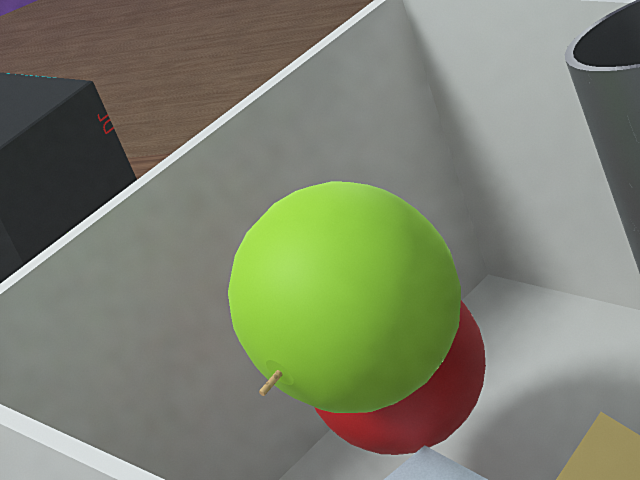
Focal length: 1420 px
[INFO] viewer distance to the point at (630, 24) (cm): 52.2
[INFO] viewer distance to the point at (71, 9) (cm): 384.4
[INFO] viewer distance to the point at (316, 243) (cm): 47.1
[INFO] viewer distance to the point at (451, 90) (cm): 68.0
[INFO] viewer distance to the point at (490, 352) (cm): 69.0
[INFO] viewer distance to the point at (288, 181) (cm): 63.3
